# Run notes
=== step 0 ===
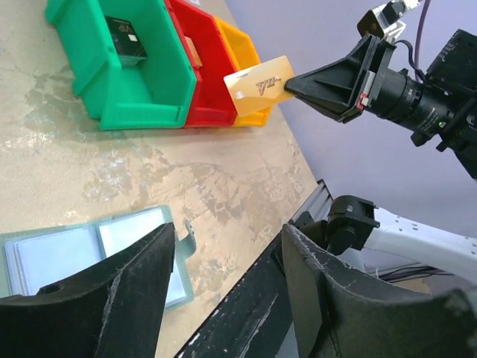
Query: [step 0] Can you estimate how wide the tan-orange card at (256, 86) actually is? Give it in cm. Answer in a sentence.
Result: It measures about 5.1 cm.
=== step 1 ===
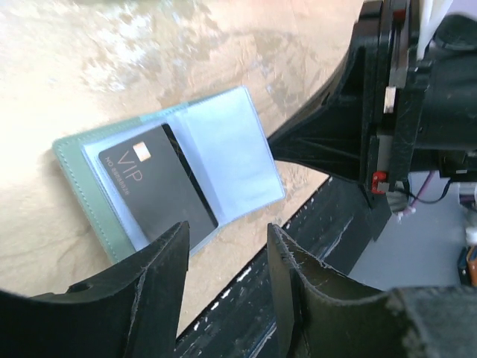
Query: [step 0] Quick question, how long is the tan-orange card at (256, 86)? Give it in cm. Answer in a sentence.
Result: I make the tan-orange card at (256, 86) about 8.2 cm.
